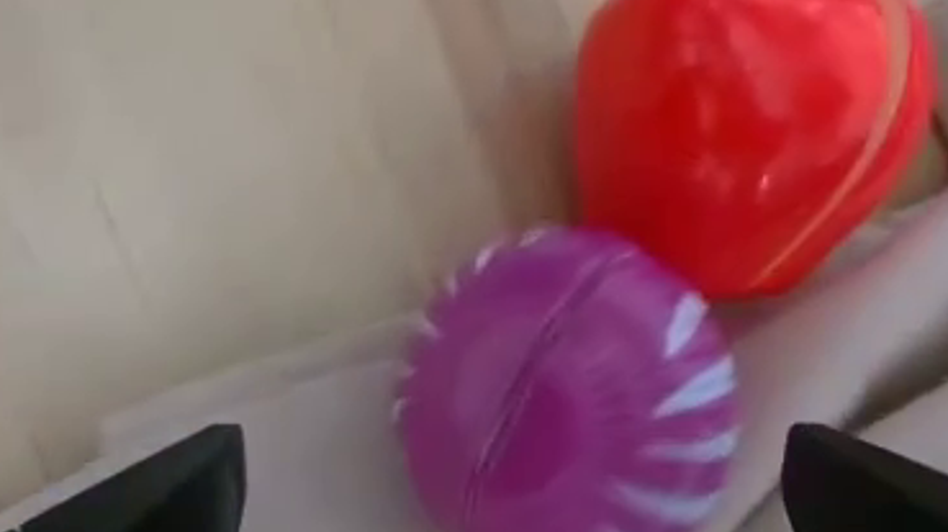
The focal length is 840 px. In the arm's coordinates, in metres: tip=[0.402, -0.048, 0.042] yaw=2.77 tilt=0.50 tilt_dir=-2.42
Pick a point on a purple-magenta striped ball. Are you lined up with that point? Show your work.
Purple-magenta striped ball: pixel (566, 415)
Going straight down, the gripper lands at: (504, 449)
Offset right in the image ≈ 0.008 m
Offset up in the image ≈ 0.004 m
Image right, in the arm's axes = (cos(yaw), sin(yaw)) = (cos(2.77), sin(2.77)) = (-0.932, 0.363)
Image up, in the arm's axes = (-sin(yaw), cos(yaw)) = (-0.363, -0.932)
Move = offset right × image right + offset up × image up = 0.008 × (-0.932, 0.363) + 0.004 × (-0.363, -0.932) = (-0.009, -0.001) m
New position = tip + move = (0.402, -0.048) + (-0.009, -0.001) = (0.393, -0.049) m
Distance to move = √((-0.009)² + (-0.001)²) = 0.009 m
Lined up (within 0.02 m)? 0.009 < 0.02, so yes
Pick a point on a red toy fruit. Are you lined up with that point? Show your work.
Red toy fruit: pixel (754, 80)
Going straight down, the gripper lands at: (504, 449)
Offset right in the image ≈ 0.038 m
Offset up in the image ≈ 0.056 m
Image right, in the arm's axes = (cos(yaw), sin(yaw)) = (cos(2.77), sin(2.77)) = (-0.932, 0.363)
Image up, in the arm's axes = (-sin(yaw), cos(yaw)) = (-0.363, -0.932)
Move = offset right × image right + offset up × image up = 0.038 × (-0.932, 0.363) + 0.056 × (-0.363, -0.932) = (-0.056, -0.038) m
New position = tip + move = (0.402, -0.048) + (-0.056, -0.038) = (0.346, -0.086) m
Distance to move = √((-0.056)² + (-0.038)²) = 0.068 m
Lined up (within 0.02 m)? 0.068 ≥ 0.02, so no
